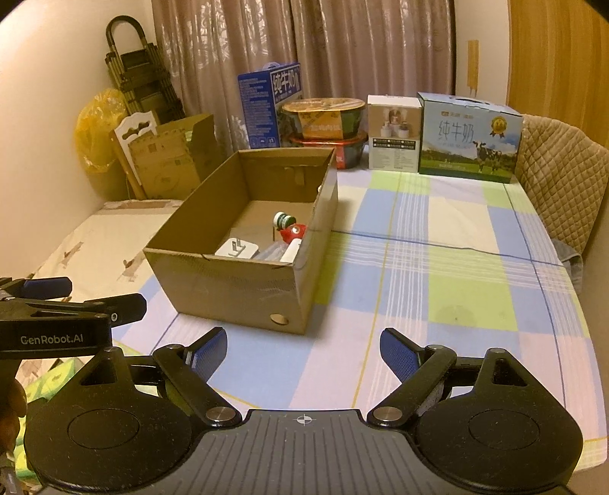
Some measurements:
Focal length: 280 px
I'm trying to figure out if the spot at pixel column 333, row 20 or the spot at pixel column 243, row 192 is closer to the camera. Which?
The spot at pixel column 243, row 192.
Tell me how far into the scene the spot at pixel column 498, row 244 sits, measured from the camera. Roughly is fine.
46 cm.
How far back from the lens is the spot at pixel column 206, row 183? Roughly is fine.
47 cm.
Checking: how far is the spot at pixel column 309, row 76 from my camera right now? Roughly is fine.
134 cm.
